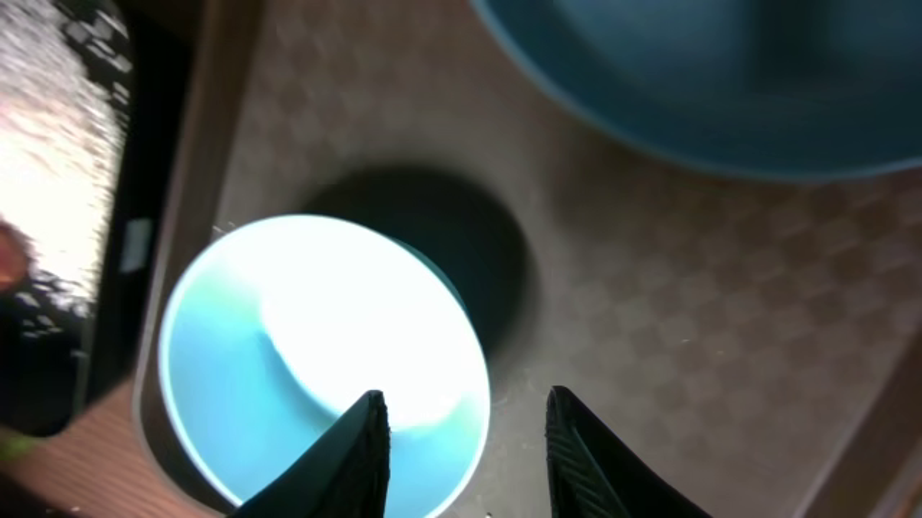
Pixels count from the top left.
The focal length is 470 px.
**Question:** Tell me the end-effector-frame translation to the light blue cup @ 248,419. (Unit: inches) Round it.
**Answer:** left: 3; down: 3; forward: 3

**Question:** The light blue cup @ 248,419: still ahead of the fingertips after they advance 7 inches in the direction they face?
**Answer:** no

